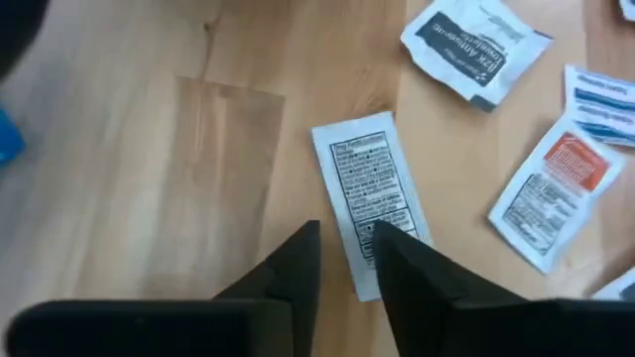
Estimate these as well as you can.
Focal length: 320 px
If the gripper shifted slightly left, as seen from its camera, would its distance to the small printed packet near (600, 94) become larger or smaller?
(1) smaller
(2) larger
(2) larger

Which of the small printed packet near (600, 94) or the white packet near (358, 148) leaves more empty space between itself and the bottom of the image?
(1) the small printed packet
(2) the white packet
(1) the small printed packet

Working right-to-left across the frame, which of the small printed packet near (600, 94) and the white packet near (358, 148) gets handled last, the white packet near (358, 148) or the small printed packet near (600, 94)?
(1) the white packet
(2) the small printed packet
(1) the white packet

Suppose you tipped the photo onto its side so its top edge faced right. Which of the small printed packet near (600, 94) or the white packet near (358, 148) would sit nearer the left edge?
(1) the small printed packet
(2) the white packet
(2) the white packet

